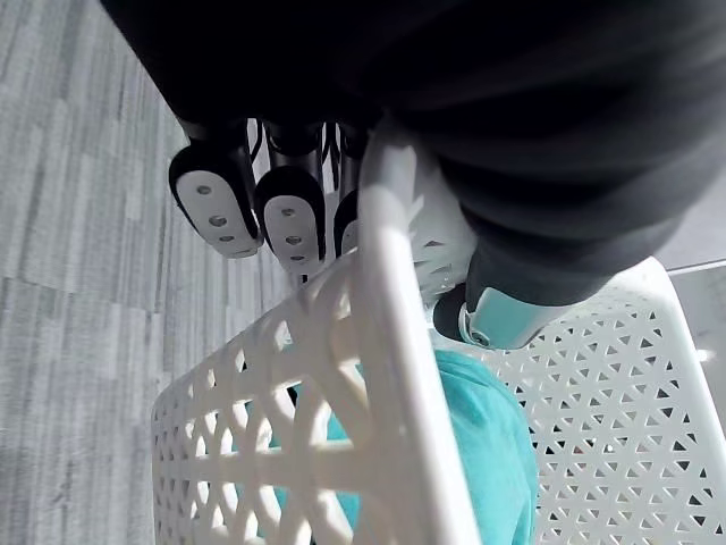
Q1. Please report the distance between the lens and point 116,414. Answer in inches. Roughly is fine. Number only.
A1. 25

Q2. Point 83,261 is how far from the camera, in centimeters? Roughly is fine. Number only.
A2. 65

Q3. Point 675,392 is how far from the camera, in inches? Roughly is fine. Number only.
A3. 7

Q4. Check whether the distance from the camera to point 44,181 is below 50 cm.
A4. no

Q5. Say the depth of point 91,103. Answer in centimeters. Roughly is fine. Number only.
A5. 74

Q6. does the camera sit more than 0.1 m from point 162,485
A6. yes

